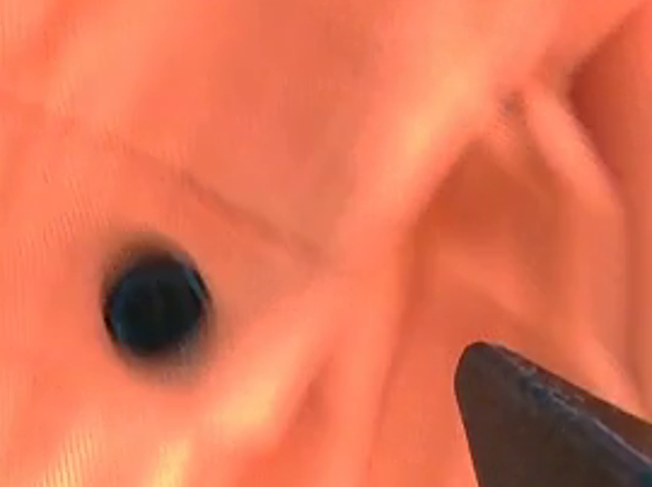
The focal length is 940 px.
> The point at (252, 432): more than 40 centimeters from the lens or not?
no
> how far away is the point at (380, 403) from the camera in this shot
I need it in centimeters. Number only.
18.0
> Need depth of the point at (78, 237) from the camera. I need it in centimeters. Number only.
15.6
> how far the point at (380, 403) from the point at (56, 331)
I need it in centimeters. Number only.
6.2
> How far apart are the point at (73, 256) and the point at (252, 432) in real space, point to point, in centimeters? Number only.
4.6
